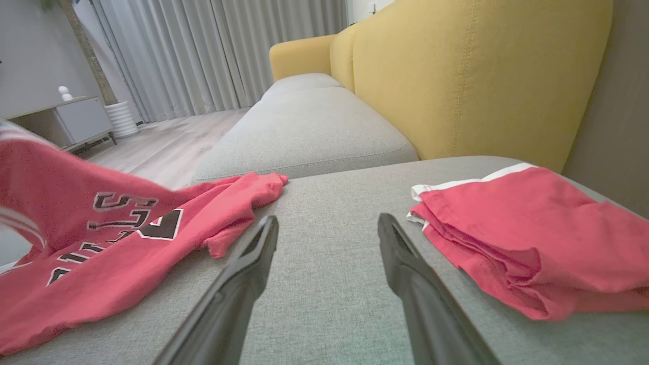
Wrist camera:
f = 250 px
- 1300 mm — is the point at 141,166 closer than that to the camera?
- No.
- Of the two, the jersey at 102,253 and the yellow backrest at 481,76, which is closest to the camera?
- the jersey
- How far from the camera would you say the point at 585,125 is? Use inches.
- Looks like 19.4 in.
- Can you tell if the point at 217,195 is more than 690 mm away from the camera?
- No.
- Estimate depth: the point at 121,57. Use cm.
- About 299.9 cm.
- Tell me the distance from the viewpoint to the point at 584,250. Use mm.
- Approximately 154 mm.
